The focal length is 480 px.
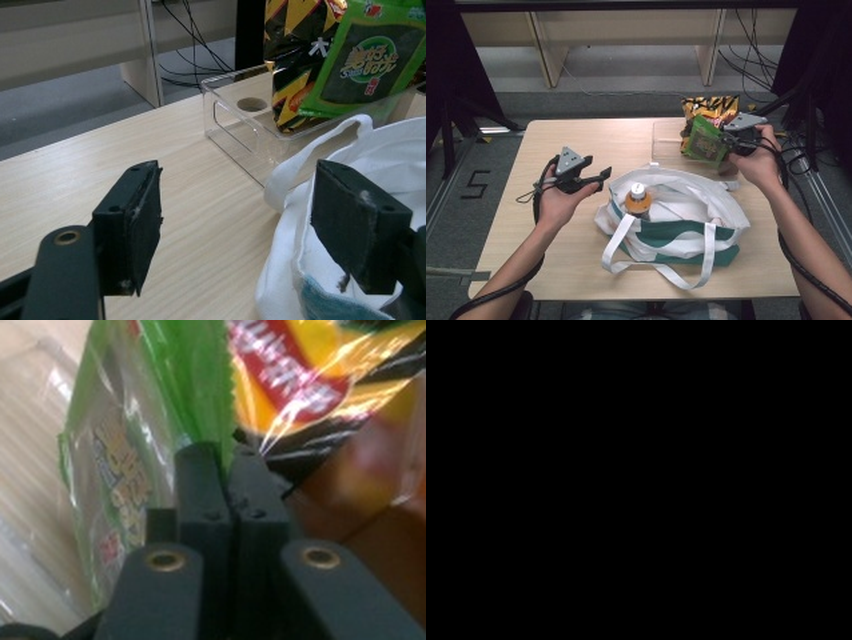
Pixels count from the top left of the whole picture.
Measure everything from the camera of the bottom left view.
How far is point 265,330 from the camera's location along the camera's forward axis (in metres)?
0.163

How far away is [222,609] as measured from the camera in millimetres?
83

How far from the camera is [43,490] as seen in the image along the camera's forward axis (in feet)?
0.885

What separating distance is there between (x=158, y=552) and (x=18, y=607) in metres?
0.187

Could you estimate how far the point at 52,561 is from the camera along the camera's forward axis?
25.1 cm

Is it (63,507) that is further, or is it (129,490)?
(63,507)

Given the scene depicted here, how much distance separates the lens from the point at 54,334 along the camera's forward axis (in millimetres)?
336

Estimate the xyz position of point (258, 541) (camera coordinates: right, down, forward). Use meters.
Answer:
(0.007, 0.010, 0.080)

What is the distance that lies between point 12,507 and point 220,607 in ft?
0.680

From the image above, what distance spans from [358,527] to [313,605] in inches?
0.83

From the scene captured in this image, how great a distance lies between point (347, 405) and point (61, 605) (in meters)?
0.168

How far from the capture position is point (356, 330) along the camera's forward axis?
176mm

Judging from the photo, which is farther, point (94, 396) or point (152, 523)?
point (94, 396)

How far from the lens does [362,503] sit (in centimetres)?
8.5

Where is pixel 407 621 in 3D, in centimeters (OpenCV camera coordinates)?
(2.3, 1.7, 6.1)

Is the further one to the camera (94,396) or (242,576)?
(94,396)

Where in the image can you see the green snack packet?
[129,407]

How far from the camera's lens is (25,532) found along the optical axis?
0.828 ft
